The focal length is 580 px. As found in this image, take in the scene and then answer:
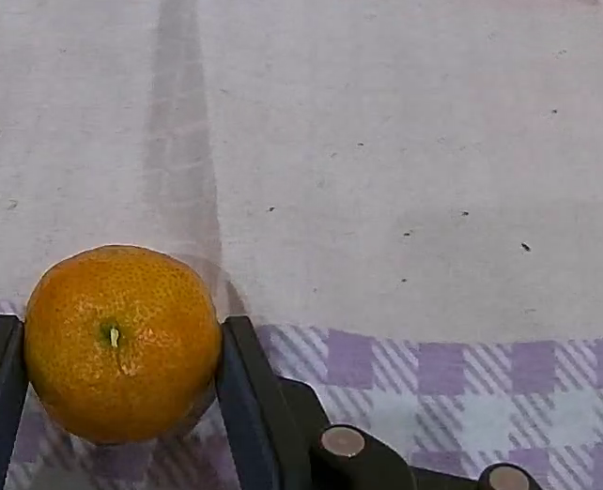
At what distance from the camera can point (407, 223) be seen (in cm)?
14.8

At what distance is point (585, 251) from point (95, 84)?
14.9cm

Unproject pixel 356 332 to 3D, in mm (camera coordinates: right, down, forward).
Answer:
(13, 20, 135)

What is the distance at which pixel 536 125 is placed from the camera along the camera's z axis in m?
0.164

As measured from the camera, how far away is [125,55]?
0.161 m

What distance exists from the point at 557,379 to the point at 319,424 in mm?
77

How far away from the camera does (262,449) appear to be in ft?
0.277

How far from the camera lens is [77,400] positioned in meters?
0.094

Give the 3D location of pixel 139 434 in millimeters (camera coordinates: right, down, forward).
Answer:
(-28, 35, 100)

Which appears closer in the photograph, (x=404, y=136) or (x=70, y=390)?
(x=70, y=390)

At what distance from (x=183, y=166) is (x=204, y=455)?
0.072 meters

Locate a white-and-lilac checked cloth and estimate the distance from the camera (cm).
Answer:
(546, 450), 13.0 cm

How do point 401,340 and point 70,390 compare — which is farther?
point 401,340

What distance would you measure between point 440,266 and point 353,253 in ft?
0.075

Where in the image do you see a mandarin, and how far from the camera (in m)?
(121, 344), 0.096 m

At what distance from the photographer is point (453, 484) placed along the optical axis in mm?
84

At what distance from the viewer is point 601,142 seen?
16.4 cm

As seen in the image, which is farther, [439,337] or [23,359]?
[439,337]

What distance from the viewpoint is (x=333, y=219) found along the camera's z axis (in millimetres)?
146
